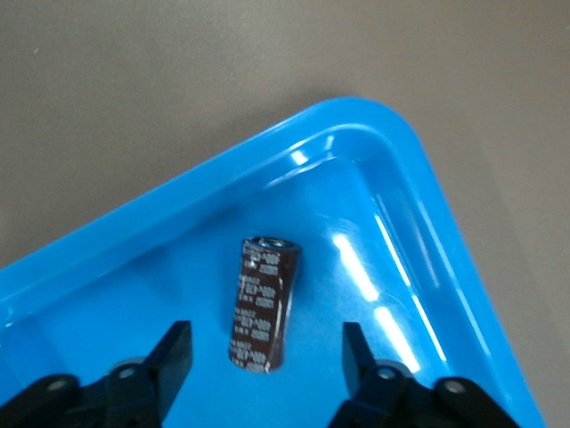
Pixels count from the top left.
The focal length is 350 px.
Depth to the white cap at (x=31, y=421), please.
Not visible
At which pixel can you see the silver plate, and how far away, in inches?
Not visible
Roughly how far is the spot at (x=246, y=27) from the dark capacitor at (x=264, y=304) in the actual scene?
5.4in
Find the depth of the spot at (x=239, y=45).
6.8in
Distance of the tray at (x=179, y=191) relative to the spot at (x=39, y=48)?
4.2in
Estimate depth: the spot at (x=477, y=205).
7.5in
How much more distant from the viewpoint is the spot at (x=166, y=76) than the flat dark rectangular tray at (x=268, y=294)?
Not in this picture
